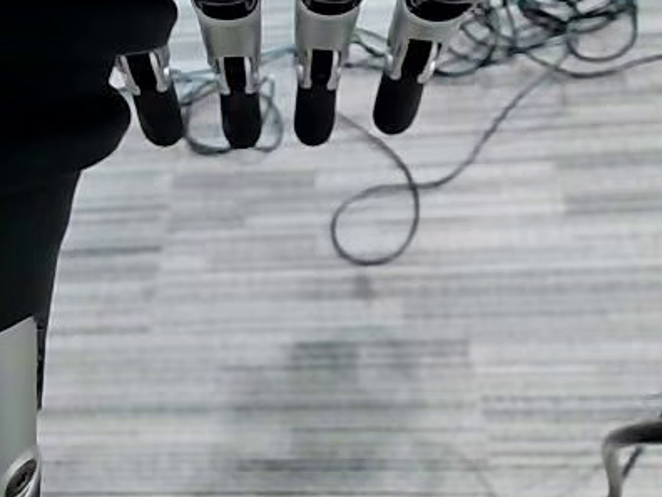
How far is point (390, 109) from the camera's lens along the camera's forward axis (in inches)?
7.06

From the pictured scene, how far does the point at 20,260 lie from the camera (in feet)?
0.20

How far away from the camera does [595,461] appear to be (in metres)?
0.59

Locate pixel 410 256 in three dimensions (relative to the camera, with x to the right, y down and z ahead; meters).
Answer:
(0.105, 0.010, 0.717)

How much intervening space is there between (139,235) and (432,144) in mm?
452

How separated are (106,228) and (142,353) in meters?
0.21

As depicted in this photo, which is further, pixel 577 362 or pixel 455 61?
pixel 455 61

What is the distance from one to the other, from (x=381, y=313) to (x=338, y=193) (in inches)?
7.64

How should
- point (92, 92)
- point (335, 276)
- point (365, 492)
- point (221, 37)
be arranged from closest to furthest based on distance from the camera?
point (92, 92) < point (221, 37) < point (365, 492) < point (335, 276)

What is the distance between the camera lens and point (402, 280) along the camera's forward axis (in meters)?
0.70

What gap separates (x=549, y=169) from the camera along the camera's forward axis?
77.6cm

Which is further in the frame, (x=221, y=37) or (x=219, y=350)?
(x=219, y=350)

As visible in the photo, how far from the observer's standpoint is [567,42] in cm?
89.5

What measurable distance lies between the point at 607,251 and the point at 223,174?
534mm

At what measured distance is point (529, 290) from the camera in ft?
2.26

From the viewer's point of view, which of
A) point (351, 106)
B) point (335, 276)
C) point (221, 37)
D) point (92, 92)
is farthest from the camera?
point (351, 106)

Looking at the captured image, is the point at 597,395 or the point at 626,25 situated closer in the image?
the point at 597,395

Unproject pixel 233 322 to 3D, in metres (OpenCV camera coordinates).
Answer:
(-0.126, 0.094, 0.674)

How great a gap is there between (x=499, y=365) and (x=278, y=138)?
1.483 ft

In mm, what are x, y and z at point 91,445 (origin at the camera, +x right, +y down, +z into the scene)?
(-278, 228, 605)

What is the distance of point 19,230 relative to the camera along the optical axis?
0.197ft

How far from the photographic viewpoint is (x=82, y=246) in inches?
28.73

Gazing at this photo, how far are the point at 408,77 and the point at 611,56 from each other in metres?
0.87
